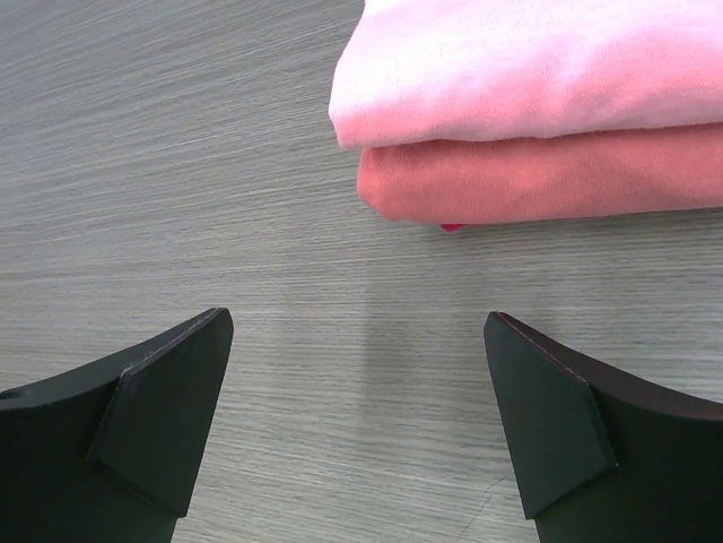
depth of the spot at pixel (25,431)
About 6.1 cm.

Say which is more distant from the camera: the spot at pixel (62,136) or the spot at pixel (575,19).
It's the spot at pixel (62,136).

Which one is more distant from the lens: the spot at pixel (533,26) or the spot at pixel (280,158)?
The spot at pixel (280,158) is further.

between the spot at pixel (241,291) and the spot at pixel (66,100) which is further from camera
The spot at pixel (66,100) lies farther out.

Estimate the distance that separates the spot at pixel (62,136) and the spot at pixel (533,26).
Straight line: 44.7 cm.

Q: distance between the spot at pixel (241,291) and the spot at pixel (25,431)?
23.2 cm or so.

